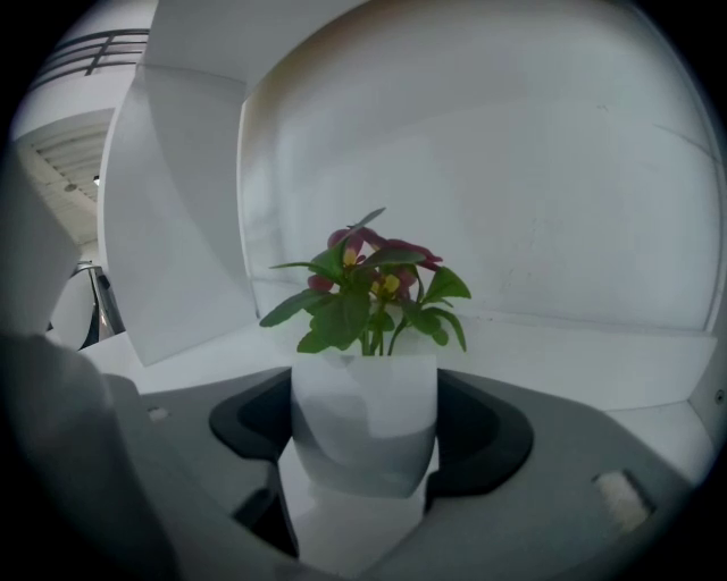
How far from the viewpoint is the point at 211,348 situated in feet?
0.713

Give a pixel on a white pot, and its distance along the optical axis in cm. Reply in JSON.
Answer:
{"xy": [365, 427], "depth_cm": 5.7}

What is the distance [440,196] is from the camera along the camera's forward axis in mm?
150

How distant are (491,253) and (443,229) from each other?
0.052m

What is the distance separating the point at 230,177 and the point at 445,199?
339 mm

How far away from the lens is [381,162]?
17.2cm

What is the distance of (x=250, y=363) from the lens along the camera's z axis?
0.202 metres

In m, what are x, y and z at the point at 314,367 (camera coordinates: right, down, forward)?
(-0.022, 0.034, 0.068)

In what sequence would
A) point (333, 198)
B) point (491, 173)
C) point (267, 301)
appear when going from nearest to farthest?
point (491, 173), point (333, 198), point (267, 301)

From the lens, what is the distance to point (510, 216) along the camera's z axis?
118 mm

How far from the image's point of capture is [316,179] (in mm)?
234

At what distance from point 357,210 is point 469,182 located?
0.134 metres

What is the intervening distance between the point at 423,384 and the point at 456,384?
0.014m

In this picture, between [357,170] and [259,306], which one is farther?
[259,306]

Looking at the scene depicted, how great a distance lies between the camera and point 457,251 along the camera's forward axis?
156 mm

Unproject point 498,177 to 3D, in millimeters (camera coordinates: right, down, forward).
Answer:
(118, -98, 113)

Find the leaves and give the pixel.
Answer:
(365, 301)

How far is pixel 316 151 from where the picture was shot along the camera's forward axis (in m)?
0.217

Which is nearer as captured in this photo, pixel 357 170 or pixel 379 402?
pixel 379 402
